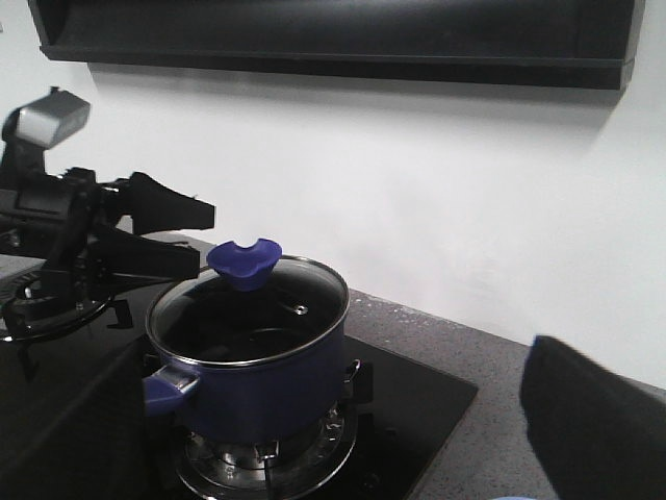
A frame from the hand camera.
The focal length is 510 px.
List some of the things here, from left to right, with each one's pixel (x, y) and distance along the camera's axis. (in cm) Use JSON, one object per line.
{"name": "blue cooking pot", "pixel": [264, 364], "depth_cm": 36.2}
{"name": "black range hood", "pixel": [587, 44], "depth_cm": 37.9}

